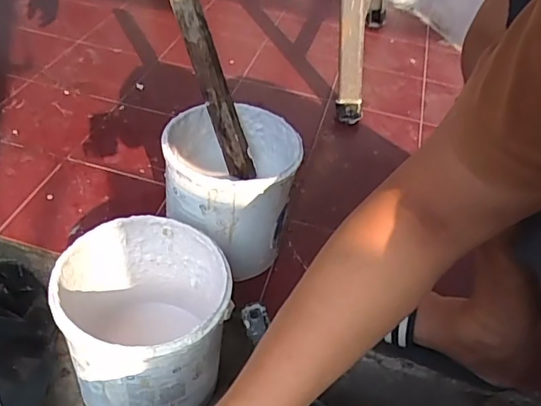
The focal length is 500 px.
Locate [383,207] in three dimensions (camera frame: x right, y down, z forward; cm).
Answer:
(8.2, 0.4, 37.6)

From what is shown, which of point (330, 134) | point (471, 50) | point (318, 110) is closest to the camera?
point (471, 50)

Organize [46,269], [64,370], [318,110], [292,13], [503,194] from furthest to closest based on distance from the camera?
[292,13]
[318,110]
[46,269]
[64,370]
[503,194]

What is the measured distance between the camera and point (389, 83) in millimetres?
1260

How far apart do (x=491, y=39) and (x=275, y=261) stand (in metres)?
0.431

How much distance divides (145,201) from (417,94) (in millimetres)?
726

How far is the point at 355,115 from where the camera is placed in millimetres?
1078

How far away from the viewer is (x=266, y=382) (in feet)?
1.114

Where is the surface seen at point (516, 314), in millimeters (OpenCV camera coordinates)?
(262, 120, 552)

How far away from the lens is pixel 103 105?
1.034 meters

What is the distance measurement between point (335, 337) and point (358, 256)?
0.060 meters

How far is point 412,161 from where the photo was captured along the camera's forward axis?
0.386 m

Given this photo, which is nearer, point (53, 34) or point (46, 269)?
point (46, 269)

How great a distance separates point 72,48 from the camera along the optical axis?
121.7 cm

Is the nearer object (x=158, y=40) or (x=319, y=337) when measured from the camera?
(x=319, y=337)

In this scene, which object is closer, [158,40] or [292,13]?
[158,40]

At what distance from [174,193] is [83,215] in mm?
224

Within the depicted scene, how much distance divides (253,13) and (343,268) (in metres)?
1.278

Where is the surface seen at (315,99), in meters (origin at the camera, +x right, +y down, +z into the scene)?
(0.099, -0.234, 1.175)

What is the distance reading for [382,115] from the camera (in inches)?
44.47

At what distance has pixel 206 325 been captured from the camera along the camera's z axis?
48.2 cm

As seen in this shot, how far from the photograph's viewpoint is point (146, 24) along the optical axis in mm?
1385

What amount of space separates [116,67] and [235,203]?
2.303 ft
